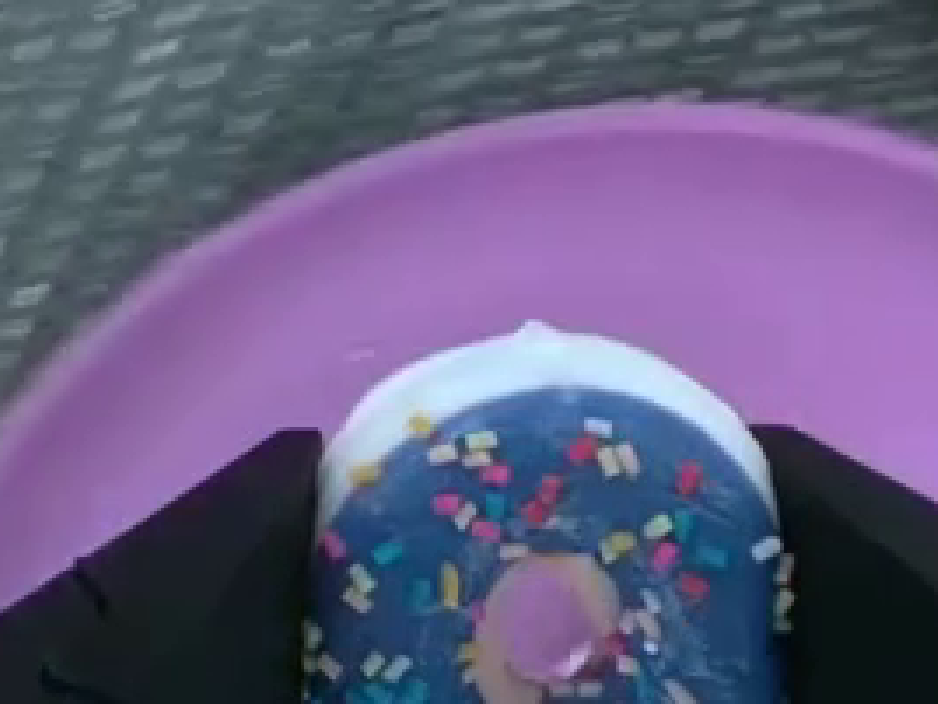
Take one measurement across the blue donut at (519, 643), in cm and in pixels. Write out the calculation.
Physical size ≈ 3.7 cm
Edge pixels: (308, 638), (770, 651)
Size in pixels = √((770 − 308)² + (651 − 638)²) = 462 px
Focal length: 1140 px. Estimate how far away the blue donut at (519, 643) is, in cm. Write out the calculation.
Distance from the camera = focal length × physical size ÷ size in pixels = 1140 × 3.7 ÷ 462 = 9.1 cm
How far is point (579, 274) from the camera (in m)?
0.14
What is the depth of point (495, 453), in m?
0.09
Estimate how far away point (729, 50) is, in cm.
15.3
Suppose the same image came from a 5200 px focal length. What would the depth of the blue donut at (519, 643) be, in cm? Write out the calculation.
Distance from the camera = focal length × physical size ÷ size in pixels = 5200 × 3.7 ÷ 462 = 41.6 cm
